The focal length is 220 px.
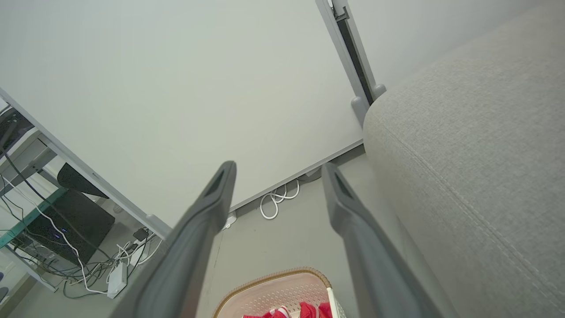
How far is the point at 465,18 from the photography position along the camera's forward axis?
619 mm

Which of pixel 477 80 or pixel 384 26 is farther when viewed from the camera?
pixel 384 26

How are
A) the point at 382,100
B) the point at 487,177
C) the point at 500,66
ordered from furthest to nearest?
1. the point at 382,100
2. the point at 500,66
3. the point at 487,177

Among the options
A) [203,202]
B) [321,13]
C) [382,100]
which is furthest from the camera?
[321,13]

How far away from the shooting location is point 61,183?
1399 mm

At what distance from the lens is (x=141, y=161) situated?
785mm

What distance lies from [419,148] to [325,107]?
0.480 m

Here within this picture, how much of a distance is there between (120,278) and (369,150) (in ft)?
4.389

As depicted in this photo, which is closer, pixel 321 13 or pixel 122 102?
pixel 321 13

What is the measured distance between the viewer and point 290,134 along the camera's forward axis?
0.777 meters

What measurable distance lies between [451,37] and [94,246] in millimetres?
2461

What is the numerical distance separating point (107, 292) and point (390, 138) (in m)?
1.460

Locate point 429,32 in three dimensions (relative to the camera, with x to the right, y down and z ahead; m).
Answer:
(0.452, -0.378, 0.636)

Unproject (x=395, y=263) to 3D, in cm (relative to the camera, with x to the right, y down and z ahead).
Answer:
(3.2, 3.0, 5.9)

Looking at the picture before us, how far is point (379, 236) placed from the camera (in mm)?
67

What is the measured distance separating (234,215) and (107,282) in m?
0.889

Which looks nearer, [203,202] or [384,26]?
[203,202]

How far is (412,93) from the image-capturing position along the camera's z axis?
367 millimetres

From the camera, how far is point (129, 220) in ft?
5.709

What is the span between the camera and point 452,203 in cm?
22.2

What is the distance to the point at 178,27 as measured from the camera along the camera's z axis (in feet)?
1.920

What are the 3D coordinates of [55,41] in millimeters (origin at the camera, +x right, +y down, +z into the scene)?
(-642, -328, 572)

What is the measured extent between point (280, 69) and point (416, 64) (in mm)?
443
